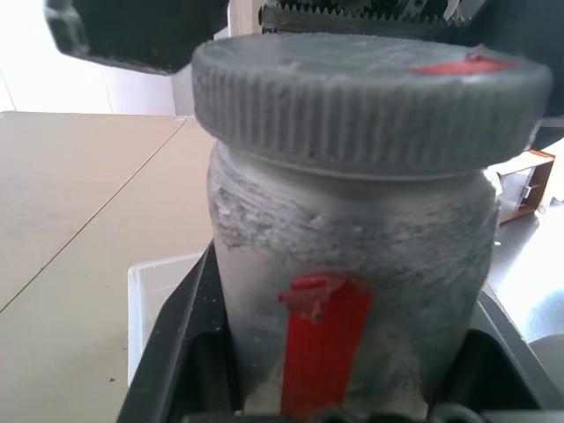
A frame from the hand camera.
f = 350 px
- the spot at pixel (333, 121) camera depth (centimeters): 4.8
- farther one between the spot at pixel (276, 30) and the spot at pixel (347, 392): spot at pixel (276, 30)
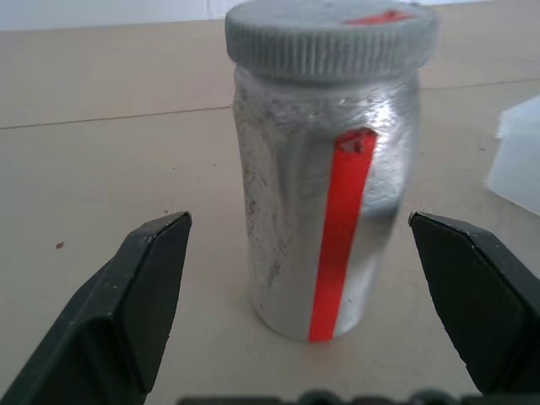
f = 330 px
- the spot at pixel (283, 105) camera depth (centimeters): 7.4
- farther one between the spot at pixel (276, 335) and the spot at pixel (125, 364): spot at pixel (276, 335)
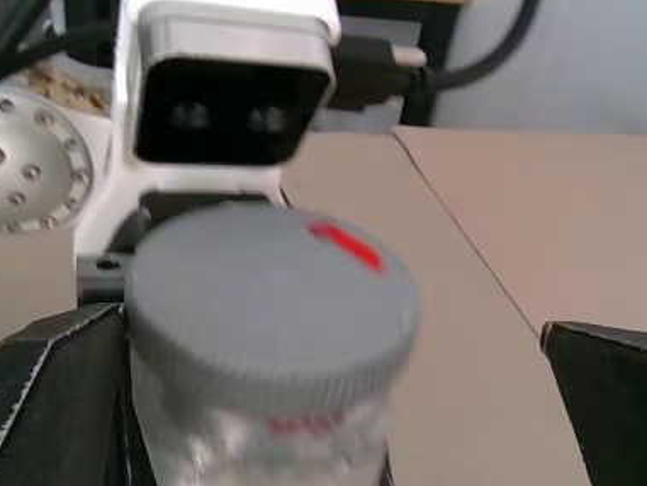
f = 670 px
- the spot at pixel (416, 187) camera depth (centimeters): 60.5
- farther one between the spot at pixel (410, 191) and the spot at pixel (58, 213): spot at pixel (410, 191)
